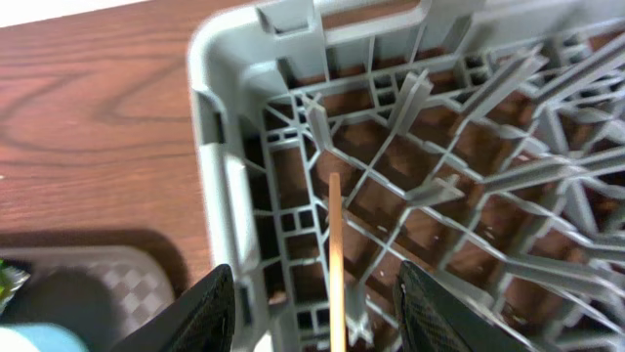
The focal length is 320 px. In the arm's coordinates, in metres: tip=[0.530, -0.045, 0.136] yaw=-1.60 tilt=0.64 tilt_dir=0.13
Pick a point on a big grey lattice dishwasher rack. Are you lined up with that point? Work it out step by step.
Big grey lattice dishwasher rack: pixel (513, 44)
Where the gripper would land, going straight down: (331, 262)
Error right in the picture ≈ 0.133 m
Error up in the picture ≈ 0.155 m
Picture right, in the arm's axes = (cos(yaw), sin(yaw)) = (cos(-1.60), sin(-1.60)) = (-0.029, -1.000)
Picture up, in the arm's axes = (-sin(yaw), cos(yaw)) = (1.000, -0.029)
Move = error right × picture right + error up × picture up = 0.133 × (-0.029, -1.000) + 0.155 × (1.000, -0.029) = (0.151, -0.137) m
New position = tip + move = (0.530, -0.045) + (0.151, -0.137) = (0.681, -0.182) m
Distance to move = √(0.151² + (-0.137)²) = 0.204 m
Lined up (within 0.02 m)? 0.204 ≥ 0.02, so no
